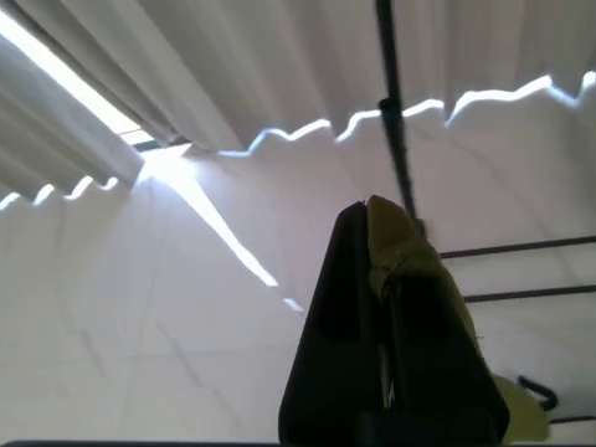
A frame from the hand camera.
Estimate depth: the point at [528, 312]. It's 1.056 metres away.
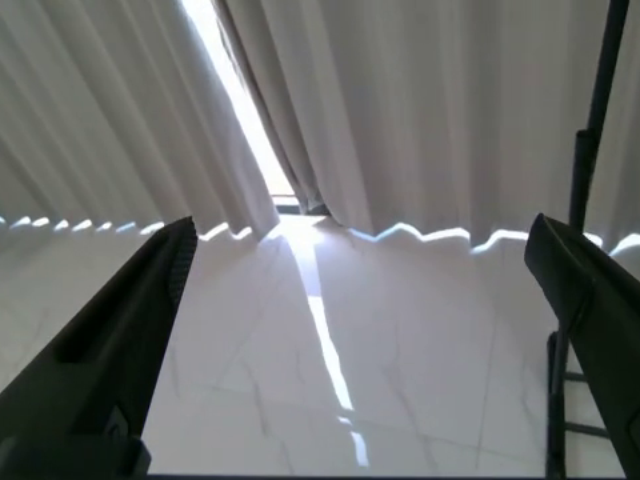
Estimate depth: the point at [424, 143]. It's 1.485 metres away.
